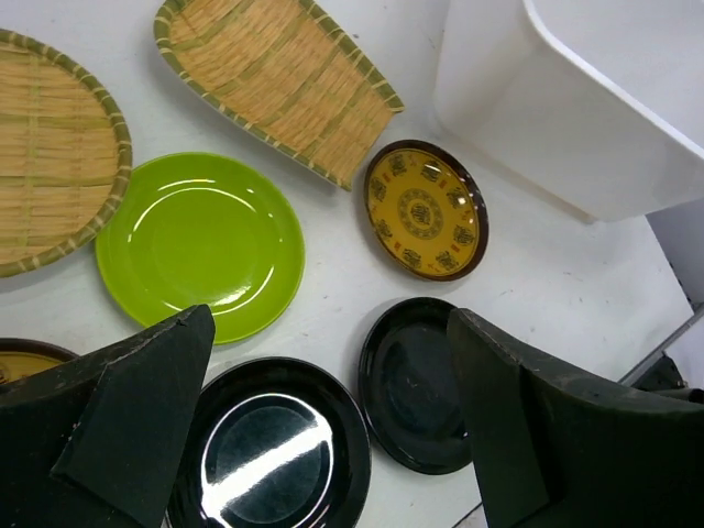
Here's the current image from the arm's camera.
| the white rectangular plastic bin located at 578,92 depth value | 36.5 cm |
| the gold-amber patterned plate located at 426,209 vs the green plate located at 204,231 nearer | the green plate |
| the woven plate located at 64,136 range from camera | 30.0 cm |
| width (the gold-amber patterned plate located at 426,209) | 15.0 cm |
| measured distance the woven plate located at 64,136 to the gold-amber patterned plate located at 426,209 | 31.9 cm |
